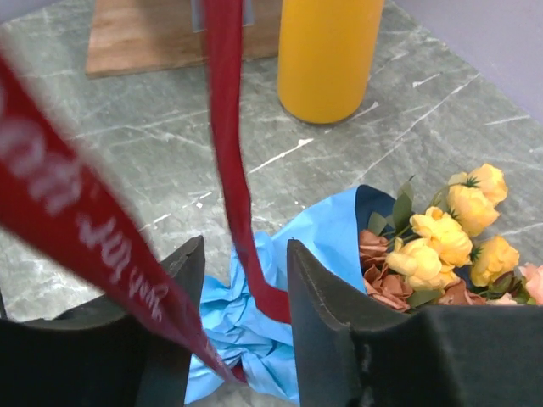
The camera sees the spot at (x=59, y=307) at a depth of 41 cm.
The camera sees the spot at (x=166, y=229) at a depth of 45 cm.
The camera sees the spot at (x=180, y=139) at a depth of 51 cm.
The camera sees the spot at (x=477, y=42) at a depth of 53 cm.
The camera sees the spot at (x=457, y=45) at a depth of 56 cm.
